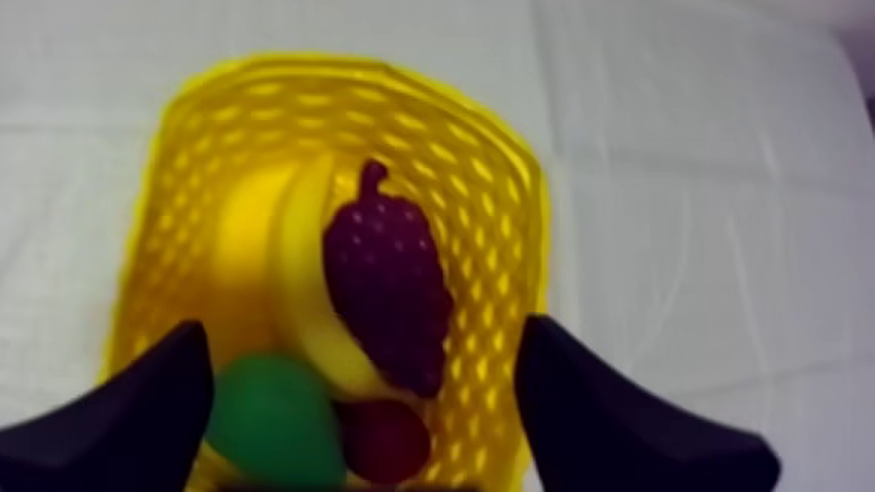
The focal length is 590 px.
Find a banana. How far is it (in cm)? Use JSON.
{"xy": [312, 327], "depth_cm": 29.3}
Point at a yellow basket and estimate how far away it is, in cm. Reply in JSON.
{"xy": [278, 108], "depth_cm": 27.4}
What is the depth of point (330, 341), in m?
0.29
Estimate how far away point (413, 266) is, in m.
0.30
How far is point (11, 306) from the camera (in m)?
0.28
